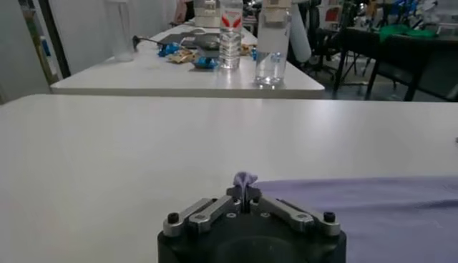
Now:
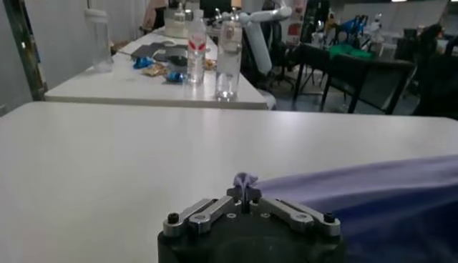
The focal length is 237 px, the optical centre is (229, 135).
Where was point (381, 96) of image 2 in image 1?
[447, 83]
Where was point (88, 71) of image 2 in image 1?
[108, 61]
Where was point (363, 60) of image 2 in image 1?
[424, 40]
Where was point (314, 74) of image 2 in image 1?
[356, 63]
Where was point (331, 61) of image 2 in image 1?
[382, 45]
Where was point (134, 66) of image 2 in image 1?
[159, 54]
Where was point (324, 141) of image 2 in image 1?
[429, 144]
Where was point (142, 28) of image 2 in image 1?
[173, 23]
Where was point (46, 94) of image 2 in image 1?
[53, 86]
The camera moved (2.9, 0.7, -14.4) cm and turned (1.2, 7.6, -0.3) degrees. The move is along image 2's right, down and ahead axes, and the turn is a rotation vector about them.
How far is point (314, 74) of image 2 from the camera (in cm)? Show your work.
Match in image 1: (356, 63)
Lens distortion: small
Without the rotation = (356, 63) rotated by (-1.2, -7.6, 0.3) degrees = (318, 73)
Disparity in x = 318 - 314 = 4 px, too small to triangulate
Depth ≈ 431.0 cm
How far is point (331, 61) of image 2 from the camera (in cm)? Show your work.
Match in image 1: (382, 45)
Lens distortion: small
Without the rotation = (382, 45) rotated by (-1.2, -7.6, 0.3) degrees = (340, 57)
Disparity in x = 340 - 331 = 9 px, too small to triangulate
Depth ≈ 245.4 cm
